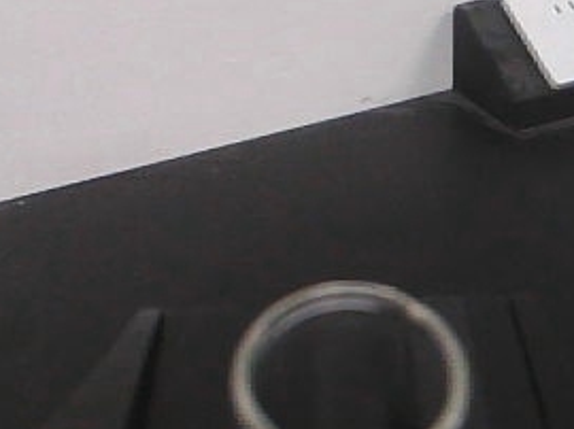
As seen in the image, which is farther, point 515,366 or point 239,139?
point 239,139

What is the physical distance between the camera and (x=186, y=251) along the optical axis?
2.068 feet

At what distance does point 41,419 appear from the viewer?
51.4 cm

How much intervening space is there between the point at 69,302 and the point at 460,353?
521 mm

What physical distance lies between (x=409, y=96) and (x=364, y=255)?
0.705 feet

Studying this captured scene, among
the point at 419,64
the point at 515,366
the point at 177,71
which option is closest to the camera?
the point at 515,366

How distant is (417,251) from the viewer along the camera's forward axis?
2.002 ft

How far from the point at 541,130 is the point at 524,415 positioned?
64.8 cm

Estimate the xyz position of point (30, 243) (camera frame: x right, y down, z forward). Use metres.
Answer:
(-0.155, 0.017, 0.652)

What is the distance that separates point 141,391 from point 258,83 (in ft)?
2.097

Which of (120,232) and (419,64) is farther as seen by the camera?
(419,64)

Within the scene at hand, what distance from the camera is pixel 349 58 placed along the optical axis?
2.473ft

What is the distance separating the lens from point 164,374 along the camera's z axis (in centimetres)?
11.0

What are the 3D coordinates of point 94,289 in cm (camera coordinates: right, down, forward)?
(-10.8, 4.2, 60.2)

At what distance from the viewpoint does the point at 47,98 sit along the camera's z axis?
685mm

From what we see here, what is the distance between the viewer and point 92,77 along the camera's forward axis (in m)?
0.689

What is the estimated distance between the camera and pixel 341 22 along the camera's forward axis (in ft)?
2.421

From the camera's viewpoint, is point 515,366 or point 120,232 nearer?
point 515,366

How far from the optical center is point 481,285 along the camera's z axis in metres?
0.577

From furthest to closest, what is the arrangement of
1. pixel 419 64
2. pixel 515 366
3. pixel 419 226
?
1. pixel 419 64
2. pixel 419 226
3. pixel 515 366

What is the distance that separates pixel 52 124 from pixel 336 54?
20.5 cm

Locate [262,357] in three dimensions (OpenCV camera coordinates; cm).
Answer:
(-0.2, 1.3, 9.4)

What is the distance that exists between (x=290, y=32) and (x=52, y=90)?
0.167 meters
